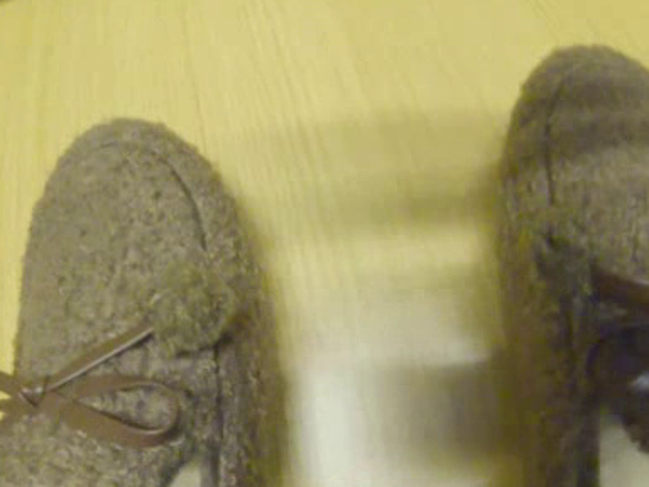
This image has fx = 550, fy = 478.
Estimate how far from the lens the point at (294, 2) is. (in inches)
~10.4 in

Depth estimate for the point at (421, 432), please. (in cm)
~17.5 cm

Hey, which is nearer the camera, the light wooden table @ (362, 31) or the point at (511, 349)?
the point at (511, 349)

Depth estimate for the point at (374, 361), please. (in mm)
~188 mm

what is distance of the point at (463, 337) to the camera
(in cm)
~18.8 cm

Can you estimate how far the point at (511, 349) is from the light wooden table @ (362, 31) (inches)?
~7.0 in

